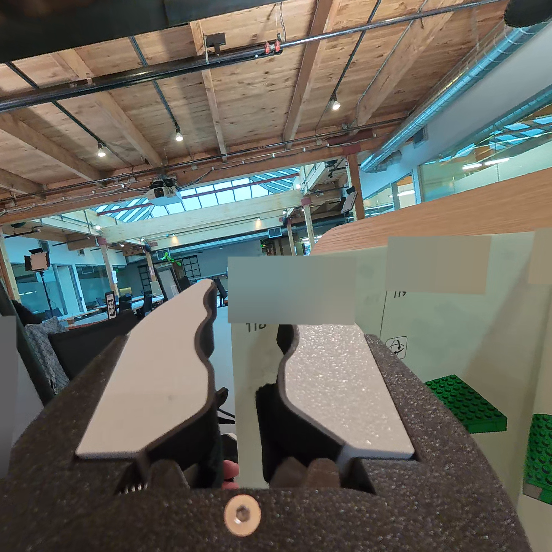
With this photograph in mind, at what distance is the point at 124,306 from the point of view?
14.430ft

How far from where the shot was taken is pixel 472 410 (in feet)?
0.660

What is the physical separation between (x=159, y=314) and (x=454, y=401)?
0.205 m

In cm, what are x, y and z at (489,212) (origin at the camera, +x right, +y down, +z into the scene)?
(13.6, -3.8, 21.9)

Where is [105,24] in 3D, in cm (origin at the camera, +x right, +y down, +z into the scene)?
(-89.6, -127.6, 164.0)

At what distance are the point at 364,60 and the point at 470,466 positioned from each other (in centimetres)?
535.2

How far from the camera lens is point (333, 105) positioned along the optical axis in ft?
16.268

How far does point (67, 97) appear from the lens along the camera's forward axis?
9.646 ft

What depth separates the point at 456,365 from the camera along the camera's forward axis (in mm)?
214

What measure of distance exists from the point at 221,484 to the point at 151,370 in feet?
0.675

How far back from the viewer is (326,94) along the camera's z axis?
202.32 inches

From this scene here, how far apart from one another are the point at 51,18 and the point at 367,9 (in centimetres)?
320.2

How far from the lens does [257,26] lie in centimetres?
335.7

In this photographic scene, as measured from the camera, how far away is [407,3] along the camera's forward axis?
3.660 m

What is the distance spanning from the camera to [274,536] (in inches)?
1.72

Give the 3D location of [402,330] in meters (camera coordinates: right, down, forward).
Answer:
(0.095, 0.045, 0.243)
